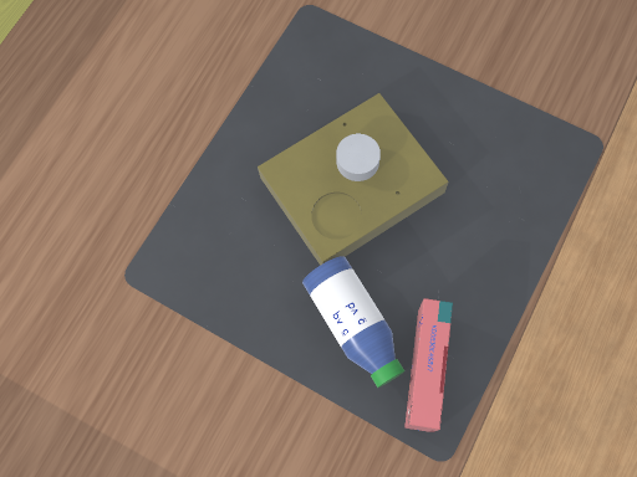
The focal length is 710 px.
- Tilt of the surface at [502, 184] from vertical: 90°
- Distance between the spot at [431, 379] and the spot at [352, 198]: 7.8 inches
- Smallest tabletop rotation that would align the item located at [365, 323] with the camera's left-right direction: 60°
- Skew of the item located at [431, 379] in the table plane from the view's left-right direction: 81°
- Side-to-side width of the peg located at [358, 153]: 1.7 inches
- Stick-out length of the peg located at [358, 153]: 0.7 inches
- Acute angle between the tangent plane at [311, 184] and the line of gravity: 90°
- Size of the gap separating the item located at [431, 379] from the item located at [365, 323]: 0.3 inches
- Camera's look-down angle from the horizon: 72°
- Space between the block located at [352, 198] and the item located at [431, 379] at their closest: 3.4 inches
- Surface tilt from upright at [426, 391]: 90°
